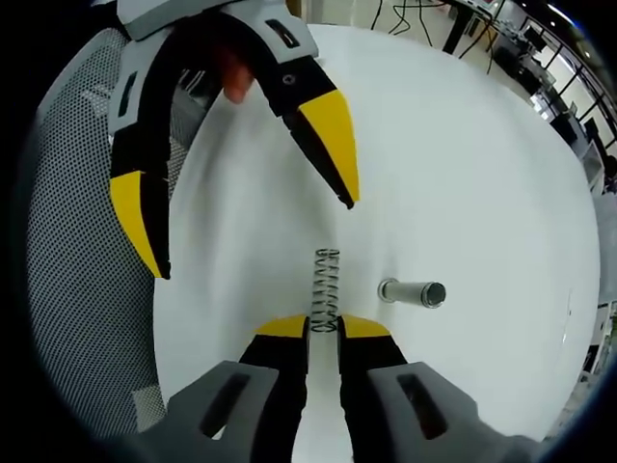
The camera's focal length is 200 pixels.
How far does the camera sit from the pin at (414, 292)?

It's roughly 3.1 inches from the lens.

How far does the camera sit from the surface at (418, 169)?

It's roughly 5.9 inches from the lens.

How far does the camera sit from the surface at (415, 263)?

It's roughly 5.1 inches from the lens.

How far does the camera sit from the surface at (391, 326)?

It's roughly 4.7 inches from the lens.

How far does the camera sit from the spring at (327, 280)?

It's roughly 4.8 inches from the lens.

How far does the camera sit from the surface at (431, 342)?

It's roughly 4.5 inches from the lens.

